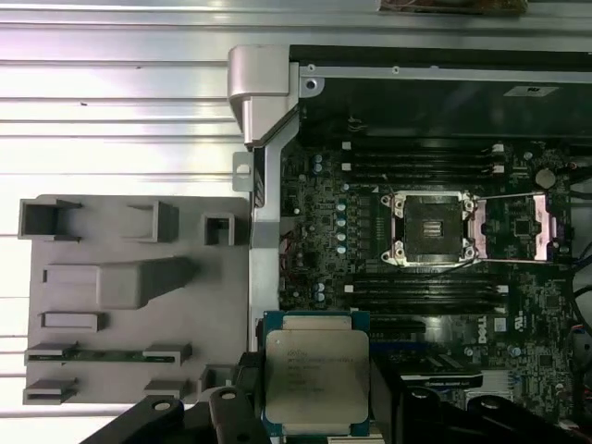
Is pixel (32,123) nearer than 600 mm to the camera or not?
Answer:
Yes.
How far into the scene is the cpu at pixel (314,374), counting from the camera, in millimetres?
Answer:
146 mm.
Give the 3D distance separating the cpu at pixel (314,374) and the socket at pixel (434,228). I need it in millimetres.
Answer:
258 mm.
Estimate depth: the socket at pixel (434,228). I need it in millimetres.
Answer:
362 mm.
